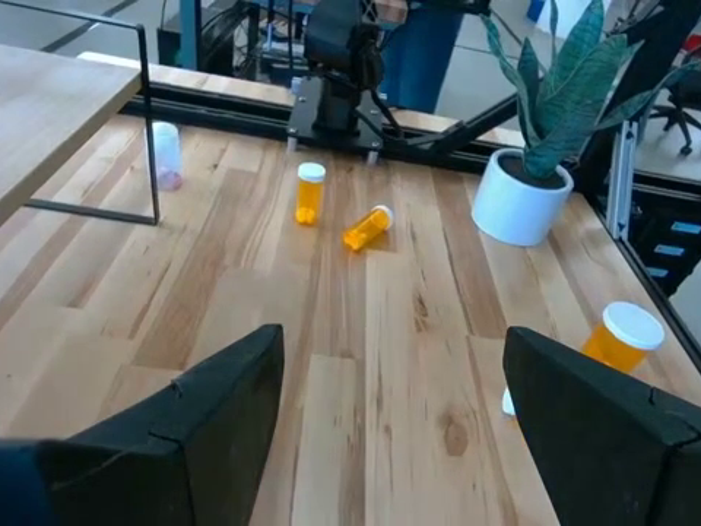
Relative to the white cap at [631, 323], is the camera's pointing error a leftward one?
yes
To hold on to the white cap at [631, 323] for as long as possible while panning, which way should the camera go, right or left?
right
